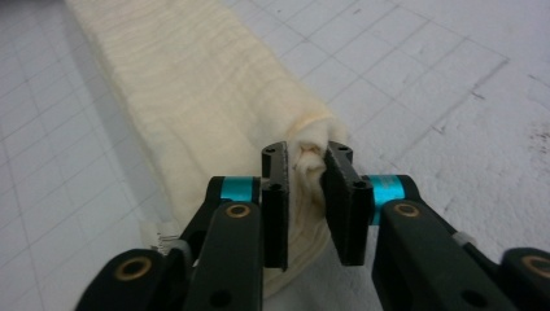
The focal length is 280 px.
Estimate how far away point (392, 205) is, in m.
0.067
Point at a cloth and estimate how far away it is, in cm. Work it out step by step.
Pixel: (214, 101)
Edge pixels: (151, 168), (269, 51)
Size in pixels = √((269 − 151)² + (168 − 51)²) = 166 px
Physical size ≈ 7.7 cm
Distance from the camera = focal length × physical size ÷ size in pixels = 280 × 7.7 ÷ 166 = 13.0 cm
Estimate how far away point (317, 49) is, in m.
0.145
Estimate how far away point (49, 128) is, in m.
0.159
